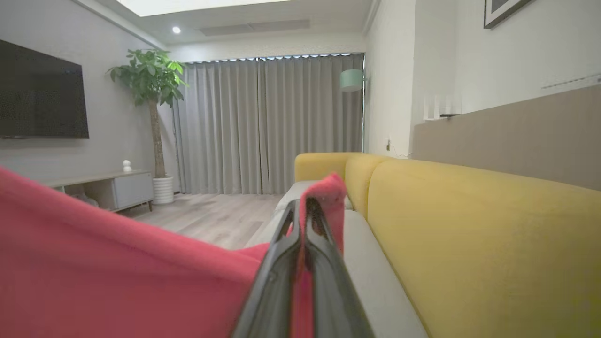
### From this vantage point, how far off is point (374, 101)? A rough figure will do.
263 centimetres

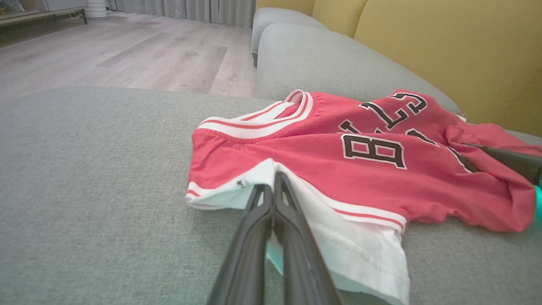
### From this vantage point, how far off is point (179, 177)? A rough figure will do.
17 centimetres

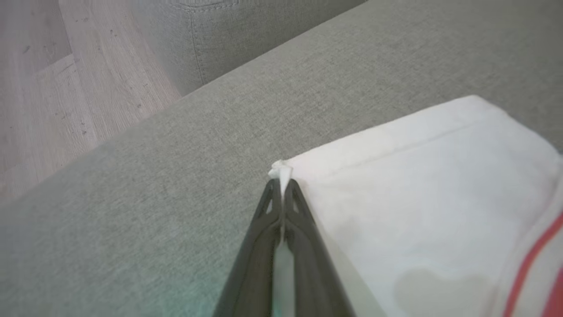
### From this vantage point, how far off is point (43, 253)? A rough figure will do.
11 centimetres

